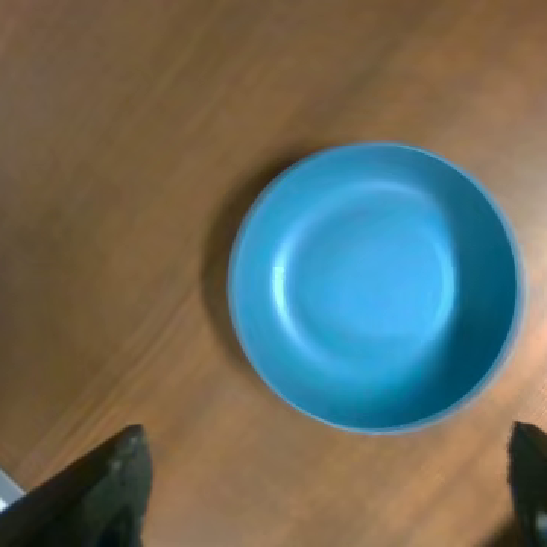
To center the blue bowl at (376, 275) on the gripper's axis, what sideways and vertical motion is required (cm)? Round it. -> 4 centimeters to the right, 9 centimeters down
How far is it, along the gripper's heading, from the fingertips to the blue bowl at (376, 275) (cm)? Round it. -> about 28 centimeters
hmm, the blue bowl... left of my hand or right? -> right
